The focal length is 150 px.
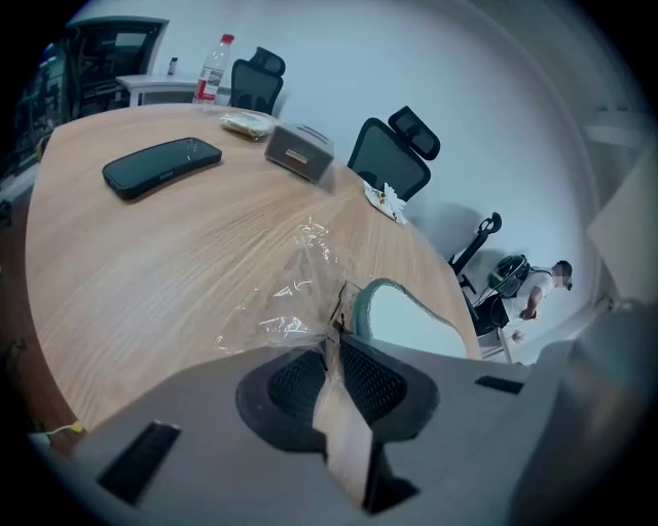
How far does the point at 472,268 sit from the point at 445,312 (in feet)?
5.237

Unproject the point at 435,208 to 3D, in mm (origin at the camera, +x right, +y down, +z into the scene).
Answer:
(937, -478, 1208)

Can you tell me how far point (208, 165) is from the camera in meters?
0.161

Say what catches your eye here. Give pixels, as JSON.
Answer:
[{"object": "slipper", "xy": [411, 314]}]

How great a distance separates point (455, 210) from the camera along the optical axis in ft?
3.755

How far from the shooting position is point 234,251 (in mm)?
125

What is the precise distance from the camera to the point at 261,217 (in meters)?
0.166

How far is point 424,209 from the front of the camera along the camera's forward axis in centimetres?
125.0

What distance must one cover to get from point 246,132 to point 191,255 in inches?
12.78

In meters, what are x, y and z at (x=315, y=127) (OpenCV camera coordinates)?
(-0.143, -1.207, 1.152)

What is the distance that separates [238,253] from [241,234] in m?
0.023

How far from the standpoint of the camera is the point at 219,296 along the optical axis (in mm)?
98

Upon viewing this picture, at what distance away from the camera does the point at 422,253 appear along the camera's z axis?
45.8 centimetres

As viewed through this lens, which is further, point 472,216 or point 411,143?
point 472,216

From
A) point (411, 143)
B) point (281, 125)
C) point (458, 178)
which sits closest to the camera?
point (281, 125)

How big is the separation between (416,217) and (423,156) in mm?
648

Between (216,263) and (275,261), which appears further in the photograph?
(275,261)

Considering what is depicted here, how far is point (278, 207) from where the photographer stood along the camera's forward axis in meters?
0.193
